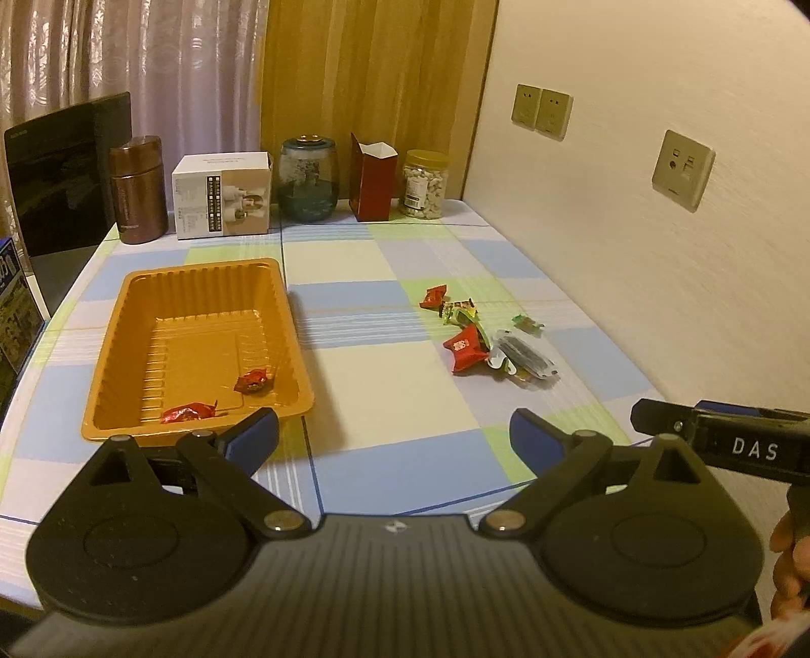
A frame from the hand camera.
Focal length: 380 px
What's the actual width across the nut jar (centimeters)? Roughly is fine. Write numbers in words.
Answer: nine centimetres
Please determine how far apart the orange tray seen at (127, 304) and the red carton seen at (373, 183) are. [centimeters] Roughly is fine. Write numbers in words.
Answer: fifty-one centimetres
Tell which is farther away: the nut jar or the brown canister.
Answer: the nut jar
